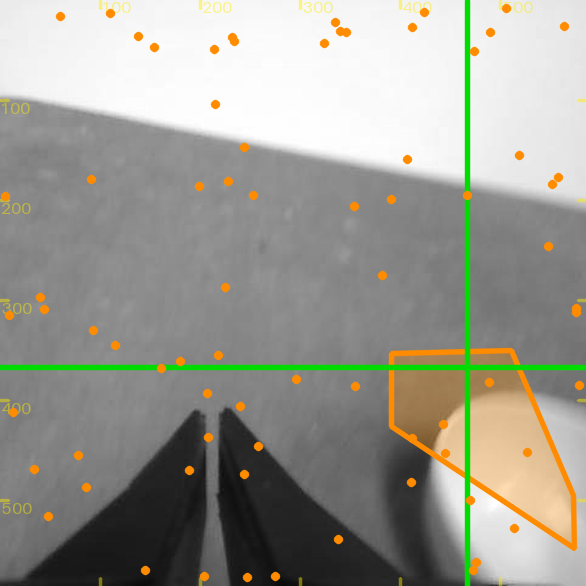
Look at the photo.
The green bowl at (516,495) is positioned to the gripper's right.
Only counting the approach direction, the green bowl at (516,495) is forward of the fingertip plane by 134 mm.
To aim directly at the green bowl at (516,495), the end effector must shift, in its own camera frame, down.
